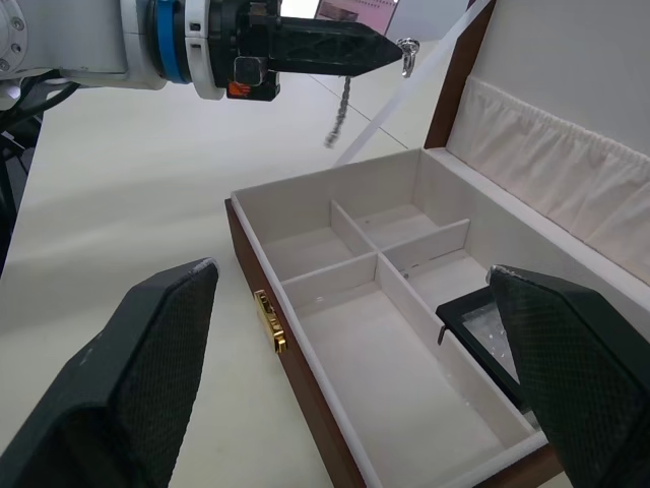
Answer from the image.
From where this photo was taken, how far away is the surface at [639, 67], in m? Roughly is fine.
0.21 metres
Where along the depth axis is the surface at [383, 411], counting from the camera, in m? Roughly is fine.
0.21 metres
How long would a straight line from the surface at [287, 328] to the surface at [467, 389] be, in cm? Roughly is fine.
10 centimetres
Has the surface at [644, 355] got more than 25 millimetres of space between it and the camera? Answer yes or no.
yes
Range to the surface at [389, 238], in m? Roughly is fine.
0.32 metres
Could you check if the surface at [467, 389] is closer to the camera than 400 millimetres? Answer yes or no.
yes
